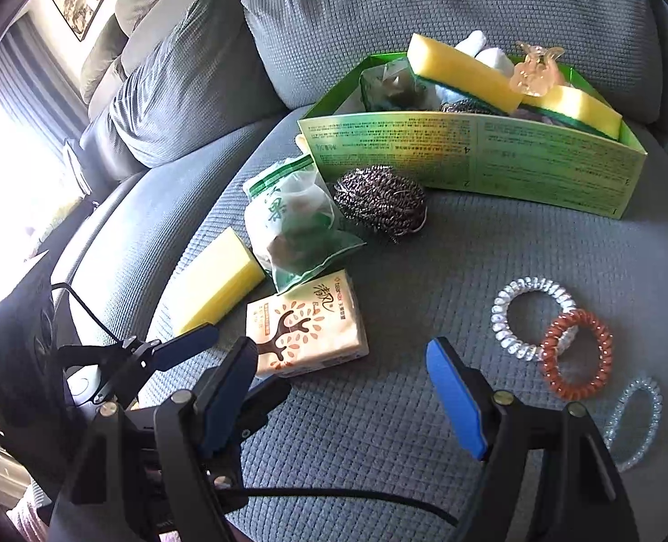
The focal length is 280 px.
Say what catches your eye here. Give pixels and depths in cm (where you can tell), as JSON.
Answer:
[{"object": "bluish tie", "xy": [635, 425]}, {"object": "clear tie", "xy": [530, 317]}, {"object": "pack", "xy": [308, 331], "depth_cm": 16.0}, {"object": "brown tie", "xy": [576, 353]}]

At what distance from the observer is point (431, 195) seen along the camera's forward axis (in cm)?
20.8

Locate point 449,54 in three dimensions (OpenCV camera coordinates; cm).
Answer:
(8.6, -16.5, 15.2)

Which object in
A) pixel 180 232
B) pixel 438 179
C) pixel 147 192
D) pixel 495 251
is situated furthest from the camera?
pixel 147 192

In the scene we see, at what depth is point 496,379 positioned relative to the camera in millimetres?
125

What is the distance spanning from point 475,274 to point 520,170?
0.08 m

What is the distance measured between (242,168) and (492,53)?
1.179ft

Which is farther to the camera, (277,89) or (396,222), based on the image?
(277,89)

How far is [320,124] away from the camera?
0.19 meters

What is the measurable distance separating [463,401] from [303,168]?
19.5cm

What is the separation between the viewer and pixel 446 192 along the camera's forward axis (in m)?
0.20

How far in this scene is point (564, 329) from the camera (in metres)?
0.11

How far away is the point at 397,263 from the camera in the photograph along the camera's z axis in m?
0.19

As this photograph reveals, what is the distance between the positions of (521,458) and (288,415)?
0.14 m

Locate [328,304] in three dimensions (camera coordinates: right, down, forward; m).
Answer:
(-0.003, 0.020, 0.165)

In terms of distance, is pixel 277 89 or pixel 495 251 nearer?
pixel 495 251

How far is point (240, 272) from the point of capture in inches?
8.05

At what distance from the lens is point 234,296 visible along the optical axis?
21.0cm
